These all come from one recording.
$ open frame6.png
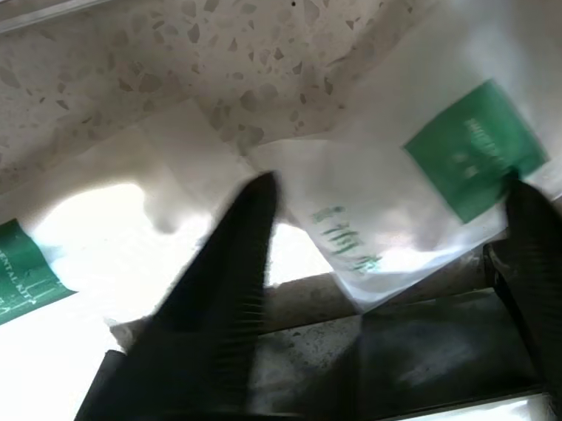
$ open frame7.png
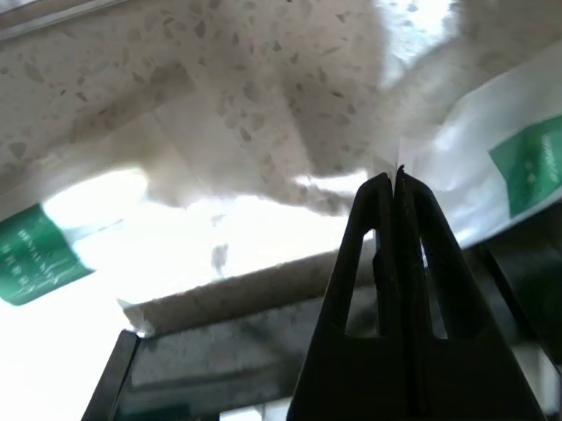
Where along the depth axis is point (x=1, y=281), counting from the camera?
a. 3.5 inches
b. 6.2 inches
b
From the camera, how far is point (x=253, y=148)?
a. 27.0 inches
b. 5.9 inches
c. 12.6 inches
b
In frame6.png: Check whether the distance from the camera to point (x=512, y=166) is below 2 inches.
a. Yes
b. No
b
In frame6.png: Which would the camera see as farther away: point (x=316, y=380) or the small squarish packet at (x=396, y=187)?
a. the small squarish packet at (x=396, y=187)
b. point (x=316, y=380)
b
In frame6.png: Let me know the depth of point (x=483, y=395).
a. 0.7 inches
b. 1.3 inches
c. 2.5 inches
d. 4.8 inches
d
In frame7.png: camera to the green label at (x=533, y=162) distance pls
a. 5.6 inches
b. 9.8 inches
a
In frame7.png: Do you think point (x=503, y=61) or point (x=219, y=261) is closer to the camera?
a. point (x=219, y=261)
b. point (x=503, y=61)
b
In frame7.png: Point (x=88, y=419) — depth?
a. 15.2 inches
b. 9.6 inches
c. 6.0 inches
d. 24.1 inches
c
